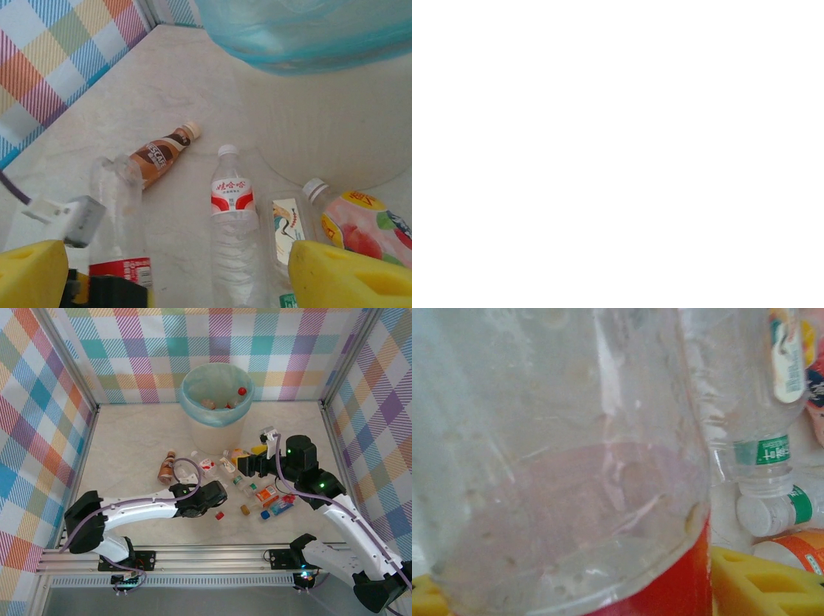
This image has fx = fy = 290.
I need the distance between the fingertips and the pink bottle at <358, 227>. 11.1 inches
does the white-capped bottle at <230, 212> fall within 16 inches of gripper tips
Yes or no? Yes
